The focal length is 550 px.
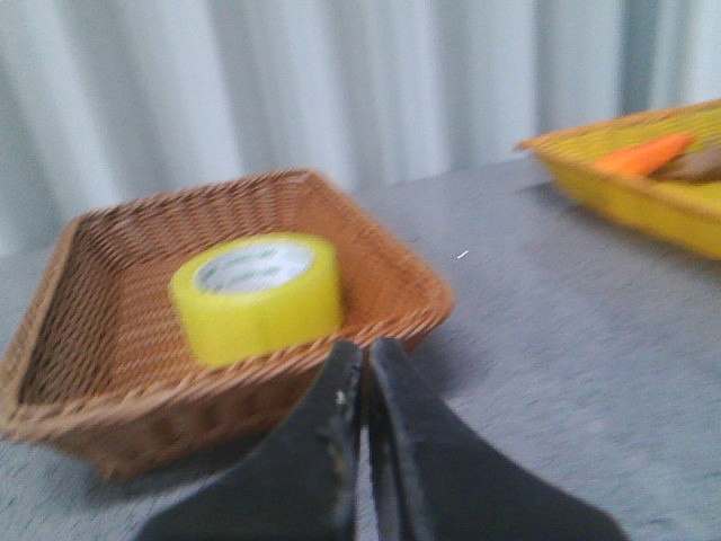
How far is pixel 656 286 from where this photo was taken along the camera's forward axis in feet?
1.358

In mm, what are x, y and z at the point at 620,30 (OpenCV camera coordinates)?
(352, -295, 762)

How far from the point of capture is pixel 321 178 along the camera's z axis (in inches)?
20.78

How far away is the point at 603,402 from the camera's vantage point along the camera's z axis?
0.311m

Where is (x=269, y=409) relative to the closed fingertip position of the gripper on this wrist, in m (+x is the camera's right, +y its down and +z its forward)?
(-0.049, 0.054, 0.184)

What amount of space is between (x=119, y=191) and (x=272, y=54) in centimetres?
24.4

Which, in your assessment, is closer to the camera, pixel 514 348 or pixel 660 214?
pixel 514 348

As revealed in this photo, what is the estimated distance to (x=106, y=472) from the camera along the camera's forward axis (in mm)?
291

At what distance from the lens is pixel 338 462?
67 mm

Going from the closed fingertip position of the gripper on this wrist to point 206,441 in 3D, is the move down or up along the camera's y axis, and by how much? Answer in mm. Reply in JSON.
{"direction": "down", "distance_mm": 71}

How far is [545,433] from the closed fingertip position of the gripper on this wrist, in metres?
0.214

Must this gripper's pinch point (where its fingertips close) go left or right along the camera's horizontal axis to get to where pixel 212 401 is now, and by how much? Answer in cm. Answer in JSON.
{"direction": "left", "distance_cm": 7.1}

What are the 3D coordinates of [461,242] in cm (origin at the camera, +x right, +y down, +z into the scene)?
(9.5, -0.5, 52.5)

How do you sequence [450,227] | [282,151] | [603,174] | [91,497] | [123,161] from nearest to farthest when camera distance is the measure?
1. [91,497]
2. [603,174]
3. [450,227]
4. [123,161]
5. [282,151]

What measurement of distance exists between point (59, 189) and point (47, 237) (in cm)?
5.8

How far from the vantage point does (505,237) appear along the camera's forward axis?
524 mm

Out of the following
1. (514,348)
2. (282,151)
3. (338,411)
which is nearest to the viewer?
(338,411)

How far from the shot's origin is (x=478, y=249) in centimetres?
50.5

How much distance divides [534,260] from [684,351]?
0.149m

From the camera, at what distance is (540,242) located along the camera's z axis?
50.5cm

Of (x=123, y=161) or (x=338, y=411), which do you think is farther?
(x=123, y=161)

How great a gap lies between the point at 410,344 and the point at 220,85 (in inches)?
17.88

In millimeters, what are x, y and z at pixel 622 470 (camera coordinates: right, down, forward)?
(125, 106, 269)

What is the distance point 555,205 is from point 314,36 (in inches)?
13.21

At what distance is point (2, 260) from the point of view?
60.4 centimetres

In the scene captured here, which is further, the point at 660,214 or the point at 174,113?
the point at 174,113

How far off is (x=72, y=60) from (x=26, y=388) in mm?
426
